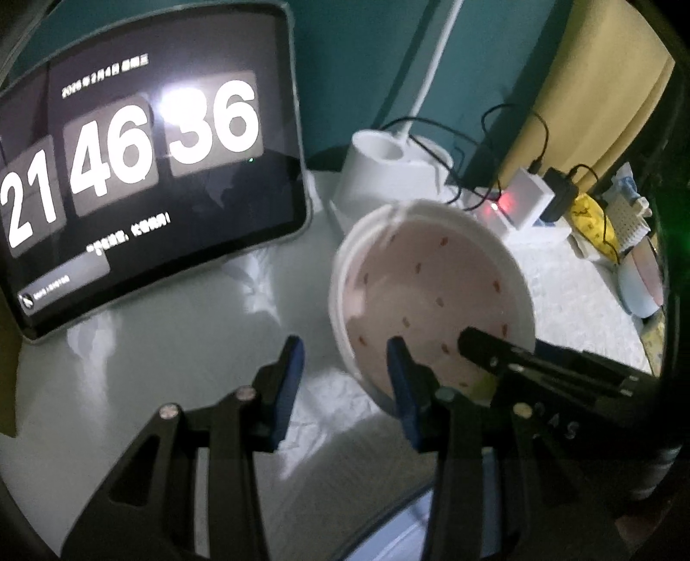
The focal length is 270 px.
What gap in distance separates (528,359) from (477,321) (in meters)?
0.058

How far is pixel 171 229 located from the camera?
133 mm

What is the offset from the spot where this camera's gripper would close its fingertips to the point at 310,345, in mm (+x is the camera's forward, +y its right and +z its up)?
(24, -19, -5)

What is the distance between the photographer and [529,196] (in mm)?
212

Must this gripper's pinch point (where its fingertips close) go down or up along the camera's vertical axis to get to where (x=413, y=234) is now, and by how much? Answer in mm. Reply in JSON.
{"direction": "up", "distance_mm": 61}

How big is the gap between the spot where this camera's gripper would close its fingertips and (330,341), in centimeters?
2.9

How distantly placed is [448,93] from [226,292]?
0.799ft

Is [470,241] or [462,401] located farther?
[470,241]

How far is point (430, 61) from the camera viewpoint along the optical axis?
0.459 ft

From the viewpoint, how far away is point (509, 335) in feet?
0.410

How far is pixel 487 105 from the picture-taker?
0.683 feet

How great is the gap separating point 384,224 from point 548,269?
25.2 cm

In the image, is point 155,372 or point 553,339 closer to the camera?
point 155,372

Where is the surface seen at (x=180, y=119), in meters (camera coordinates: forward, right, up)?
(0.109, -0.092, 0.090)

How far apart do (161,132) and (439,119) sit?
0.742ft

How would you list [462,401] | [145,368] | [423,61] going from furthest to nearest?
[423,61] → [145,368] → [462,401]

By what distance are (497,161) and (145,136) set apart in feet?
1.184

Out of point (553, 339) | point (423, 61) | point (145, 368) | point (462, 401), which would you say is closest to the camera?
point (462, 401)

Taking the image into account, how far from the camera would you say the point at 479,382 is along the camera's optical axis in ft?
0.401

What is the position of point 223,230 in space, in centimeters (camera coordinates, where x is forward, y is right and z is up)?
(15.3, -7.5, 3.1)

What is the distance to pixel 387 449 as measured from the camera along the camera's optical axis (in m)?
0.127

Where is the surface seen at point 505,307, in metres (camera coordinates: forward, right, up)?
(0.131, 0.093, -0.016)

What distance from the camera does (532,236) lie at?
0.842ft

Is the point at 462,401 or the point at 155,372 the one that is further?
the point at 155,372

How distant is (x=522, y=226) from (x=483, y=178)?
0.310 ft

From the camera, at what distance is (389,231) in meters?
0.145

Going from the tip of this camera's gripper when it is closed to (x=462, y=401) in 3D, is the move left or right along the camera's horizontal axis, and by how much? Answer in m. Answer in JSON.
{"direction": "right", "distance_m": 0.037}
